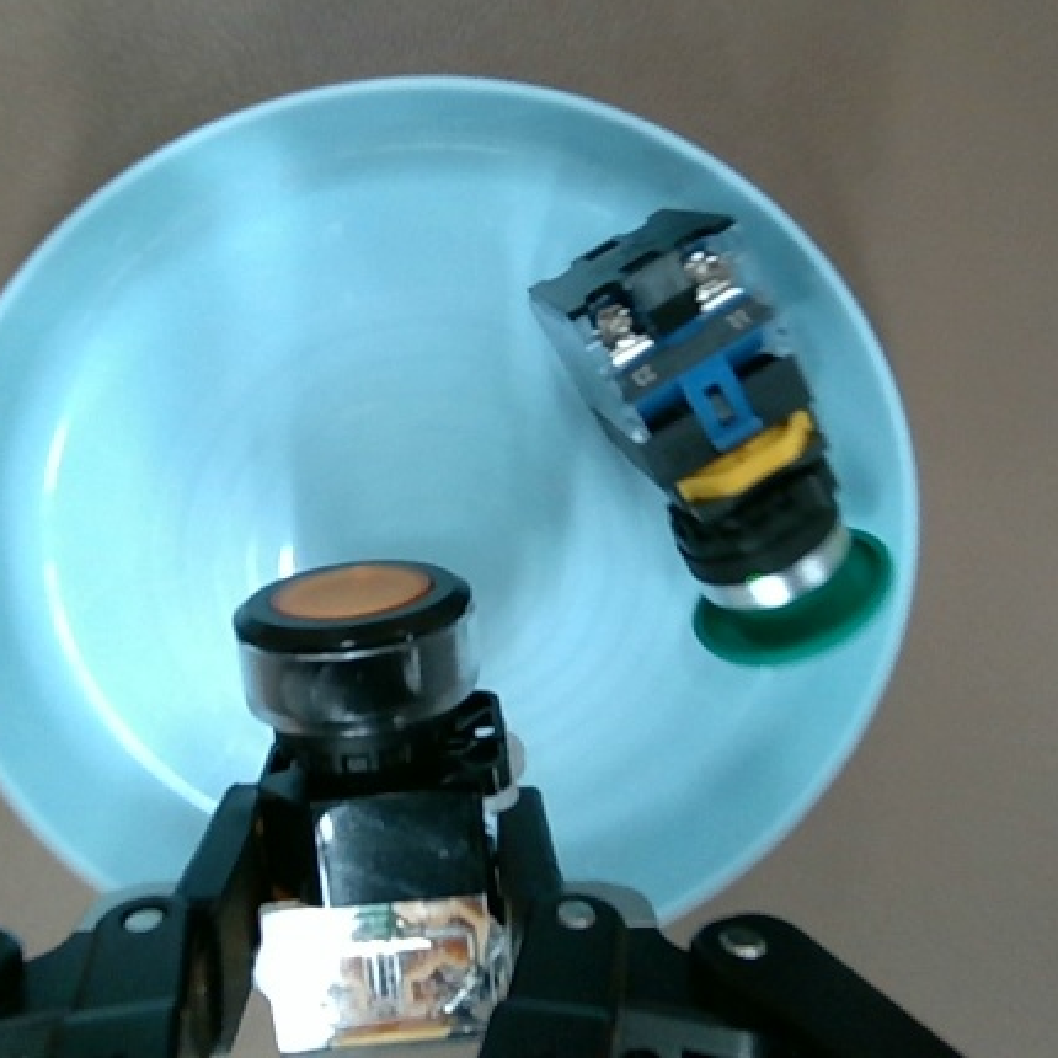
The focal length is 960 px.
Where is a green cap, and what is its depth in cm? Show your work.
Pixel: (805, 618)
Edge pixels: (711, 650), (888, 568)
Size in pixels = √((888 − 711)² + (650 − 568)²) = 195 px
Physical size ≈ 3.5 cm
Depth = focal length × physical size / size in pixels = 960 × 3.5 / 195 = 17.2 cm
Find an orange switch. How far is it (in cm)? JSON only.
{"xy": [360, 704], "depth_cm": 13.6}
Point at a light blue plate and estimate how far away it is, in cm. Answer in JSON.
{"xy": [143, 468], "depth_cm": 18.3}
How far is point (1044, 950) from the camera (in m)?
0.244
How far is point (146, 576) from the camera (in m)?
0.191
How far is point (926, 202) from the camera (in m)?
0.178
